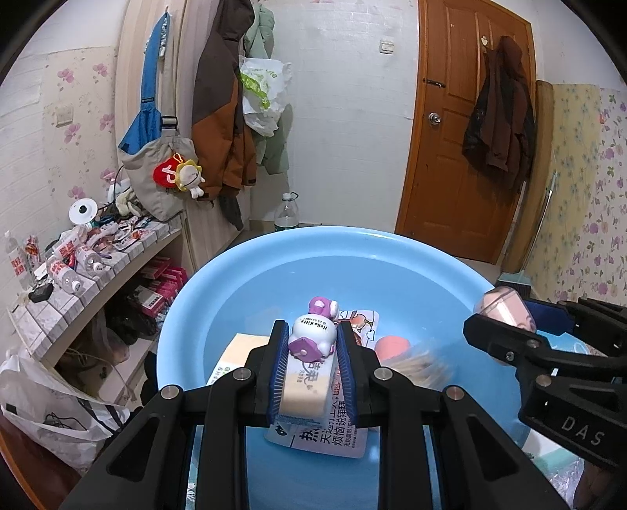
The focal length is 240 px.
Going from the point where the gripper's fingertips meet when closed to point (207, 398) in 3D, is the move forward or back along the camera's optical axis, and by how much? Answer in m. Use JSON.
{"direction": "back", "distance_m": 0.061}

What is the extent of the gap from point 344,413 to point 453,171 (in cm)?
154.7

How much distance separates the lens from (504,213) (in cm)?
128.5

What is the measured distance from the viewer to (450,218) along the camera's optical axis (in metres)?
1.409

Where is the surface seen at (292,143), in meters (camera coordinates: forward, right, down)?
(1.343, -0.124, -0.750)

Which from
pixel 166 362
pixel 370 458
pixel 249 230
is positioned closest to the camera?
pixel 166 362

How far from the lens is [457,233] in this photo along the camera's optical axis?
1449 mm

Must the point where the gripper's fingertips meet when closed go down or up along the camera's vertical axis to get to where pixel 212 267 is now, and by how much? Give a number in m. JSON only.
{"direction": "up", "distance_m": 0.034}

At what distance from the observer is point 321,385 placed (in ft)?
0.336

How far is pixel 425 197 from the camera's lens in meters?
1.375

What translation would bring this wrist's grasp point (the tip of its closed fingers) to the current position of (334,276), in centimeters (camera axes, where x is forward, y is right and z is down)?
(12.2, 2.3, -2.4)

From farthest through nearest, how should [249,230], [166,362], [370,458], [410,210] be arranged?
[249,230]
[410,210]
[370,458]
[166,362]

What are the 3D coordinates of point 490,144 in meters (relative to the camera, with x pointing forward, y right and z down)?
(0.925, 0.975, -0.665)

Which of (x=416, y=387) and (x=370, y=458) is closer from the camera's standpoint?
(x=416, y=387)

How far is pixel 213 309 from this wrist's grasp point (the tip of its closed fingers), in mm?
82

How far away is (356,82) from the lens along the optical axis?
1.073 m

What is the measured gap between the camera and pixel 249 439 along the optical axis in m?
0.130

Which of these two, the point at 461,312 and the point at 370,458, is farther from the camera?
the point at 461,312

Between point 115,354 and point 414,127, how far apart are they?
1827 millimetres

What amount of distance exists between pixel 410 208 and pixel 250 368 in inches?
61.21

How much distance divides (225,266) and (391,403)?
162 millimetres

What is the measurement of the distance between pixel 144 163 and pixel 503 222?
2082 millimetres

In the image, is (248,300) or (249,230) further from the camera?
(249,230)

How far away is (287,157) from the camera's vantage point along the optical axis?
1272 mm

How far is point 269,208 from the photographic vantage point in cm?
160.7

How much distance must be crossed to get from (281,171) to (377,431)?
51.49 inches

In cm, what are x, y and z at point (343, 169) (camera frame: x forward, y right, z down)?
(138.8, 19.1, -59.1)
